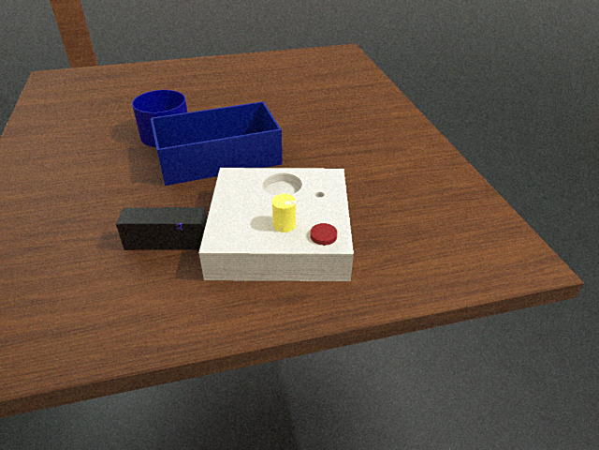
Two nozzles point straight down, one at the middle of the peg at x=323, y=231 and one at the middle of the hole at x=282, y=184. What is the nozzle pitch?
118 millimetres

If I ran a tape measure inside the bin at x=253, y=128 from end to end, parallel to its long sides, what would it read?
179 millimetres

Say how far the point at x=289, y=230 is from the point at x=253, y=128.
313 millimetres

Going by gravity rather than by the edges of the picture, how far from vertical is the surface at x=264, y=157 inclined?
0°

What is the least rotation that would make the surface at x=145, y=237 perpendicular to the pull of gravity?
90°

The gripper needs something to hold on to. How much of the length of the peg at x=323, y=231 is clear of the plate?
7 millimetres

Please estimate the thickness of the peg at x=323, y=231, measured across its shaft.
32 millimetres

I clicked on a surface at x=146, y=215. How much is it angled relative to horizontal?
0°

